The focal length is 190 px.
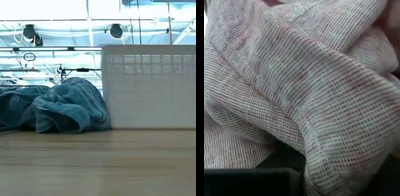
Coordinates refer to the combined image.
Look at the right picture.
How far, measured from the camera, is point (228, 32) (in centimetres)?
8.9

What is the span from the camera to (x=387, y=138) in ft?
0.203

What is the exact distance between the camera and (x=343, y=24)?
0.079 metres

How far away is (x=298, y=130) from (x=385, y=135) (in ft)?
0.100

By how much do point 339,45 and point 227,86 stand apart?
0.169 ft

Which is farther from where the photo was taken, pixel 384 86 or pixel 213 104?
pixel 213 104

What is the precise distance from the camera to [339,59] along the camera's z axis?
0.067 m

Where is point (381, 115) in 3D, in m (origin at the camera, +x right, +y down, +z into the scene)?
(0.026, 0.005, 0.061)

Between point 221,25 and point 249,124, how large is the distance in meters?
0.050

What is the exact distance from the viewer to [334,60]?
67 mm

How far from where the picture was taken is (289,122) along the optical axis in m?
0.075

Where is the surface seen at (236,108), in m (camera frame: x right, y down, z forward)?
(-0.028, 0.004, 0.082)

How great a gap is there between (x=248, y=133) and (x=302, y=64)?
0.043m

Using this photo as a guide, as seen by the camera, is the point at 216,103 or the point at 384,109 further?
the point at 216,103

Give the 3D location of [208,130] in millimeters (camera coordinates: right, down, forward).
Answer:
(-48, 16, 97)

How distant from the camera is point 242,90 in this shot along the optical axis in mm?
83

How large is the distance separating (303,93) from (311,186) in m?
0.032

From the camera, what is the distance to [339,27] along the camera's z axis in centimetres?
7.9

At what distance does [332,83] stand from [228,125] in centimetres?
5.5

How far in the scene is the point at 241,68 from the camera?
0.085 m

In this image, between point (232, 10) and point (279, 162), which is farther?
point (232, 10)
